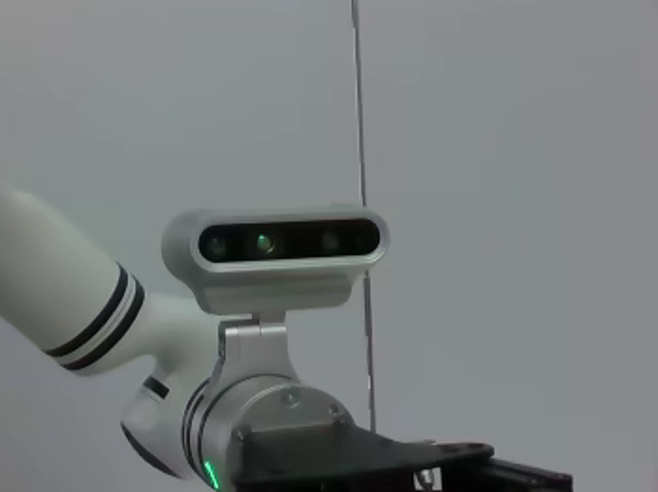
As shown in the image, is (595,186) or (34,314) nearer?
(34,314)

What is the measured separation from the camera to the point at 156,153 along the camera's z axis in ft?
2.783

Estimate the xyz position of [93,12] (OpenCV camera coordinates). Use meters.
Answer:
(-0.174, -0.173, 0.837)

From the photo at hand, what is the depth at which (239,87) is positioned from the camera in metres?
0.853

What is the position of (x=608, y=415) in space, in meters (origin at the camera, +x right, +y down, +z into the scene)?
(0.219, 0.133, 0.901)

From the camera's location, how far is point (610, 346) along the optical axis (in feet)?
2.953

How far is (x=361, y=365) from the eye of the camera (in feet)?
2.884

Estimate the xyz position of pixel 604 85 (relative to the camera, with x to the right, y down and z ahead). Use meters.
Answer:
(0.214, -0.125, 0.890)

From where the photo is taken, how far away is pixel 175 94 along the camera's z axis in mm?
847

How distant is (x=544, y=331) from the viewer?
89.3 centimetres

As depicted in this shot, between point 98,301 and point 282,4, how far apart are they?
38.1cm

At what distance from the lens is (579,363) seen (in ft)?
2.944

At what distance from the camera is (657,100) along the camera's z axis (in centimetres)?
89.6

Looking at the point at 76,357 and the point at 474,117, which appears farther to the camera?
the point at 474,117

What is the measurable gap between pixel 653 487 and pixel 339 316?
11.08 inches

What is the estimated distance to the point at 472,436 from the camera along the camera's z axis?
88.7cm

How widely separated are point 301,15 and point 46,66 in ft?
0.634

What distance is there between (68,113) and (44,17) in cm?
7.2

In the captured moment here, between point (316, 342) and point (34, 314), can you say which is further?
point (316, 342)

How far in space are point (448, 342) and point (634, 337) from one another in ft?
0.487

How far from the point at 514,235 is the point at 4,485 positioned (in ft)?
1.398
